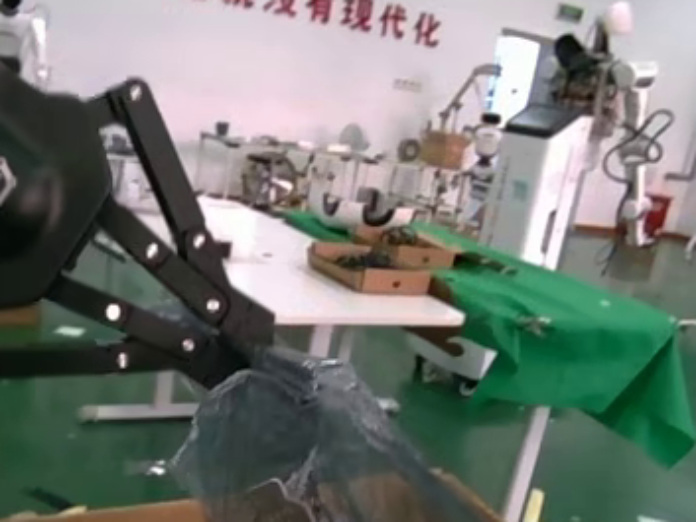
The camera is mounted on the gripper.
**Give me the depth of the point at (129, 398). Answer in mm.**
2676 mm

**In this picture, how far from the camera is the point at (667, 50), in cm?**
726.0 cm

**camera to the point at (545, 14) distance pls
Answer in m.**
6.897 m

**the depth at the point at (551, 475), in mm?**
2579 mm

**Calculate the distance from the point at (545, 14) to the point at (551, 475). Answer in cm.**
525.6 cm

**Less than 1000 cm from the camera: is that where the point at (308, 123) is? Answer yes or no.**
yes

